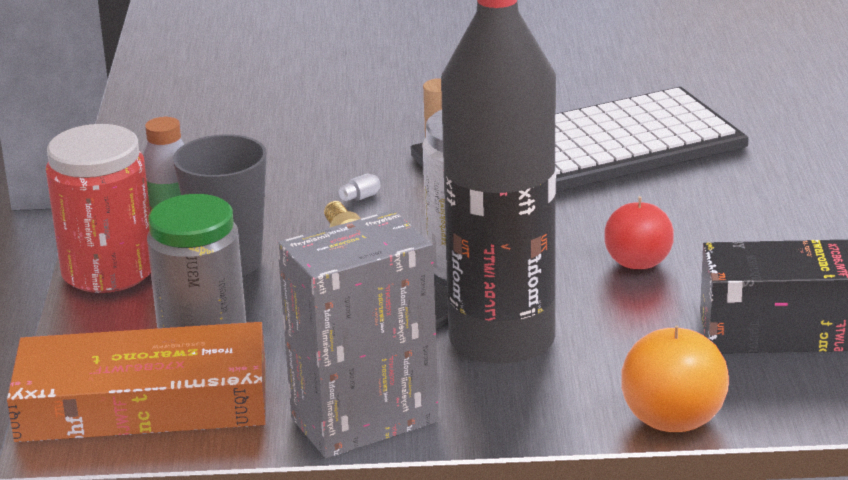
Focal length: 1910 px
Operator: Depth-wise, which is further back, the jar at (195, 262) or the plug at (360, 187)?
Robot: the plug
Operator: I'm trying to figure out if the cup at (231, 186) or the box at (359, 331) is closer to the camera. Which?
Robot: the box
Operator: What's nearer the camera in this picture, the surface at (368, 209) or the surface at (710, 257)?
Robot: the surface at (710, 257)
